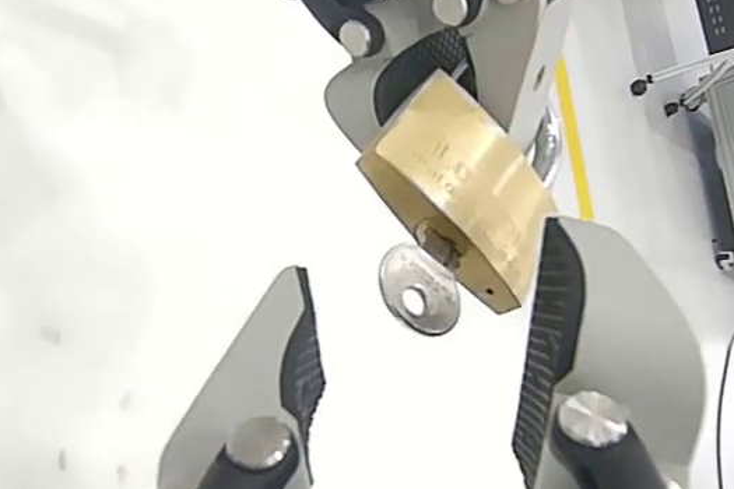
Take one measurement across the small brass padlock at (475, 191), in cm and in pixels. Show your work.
Real size ~ 3.0 cm
Opposite edges: (423, 244), (519, 149)
Size in the image = sqrt((519 - 423)**2 + (244 - 149)**2) = 135 px
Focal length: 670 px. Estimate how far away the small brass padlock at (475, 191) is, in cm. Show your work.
Distance from the camera = focal length * real size / size in the image = 670 * 3.0 / 135 = 14.9 cm
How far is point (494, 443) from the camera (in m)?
0.43
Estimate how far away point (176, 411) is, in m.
0.29
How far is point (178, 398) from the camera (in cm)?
29.5
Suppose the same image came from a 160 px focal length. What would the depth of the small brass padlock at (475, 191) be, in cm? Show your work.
Distance from the camera = focal length * real size / size in the image = 160 * 3.0 / 135 = 3.6 cm
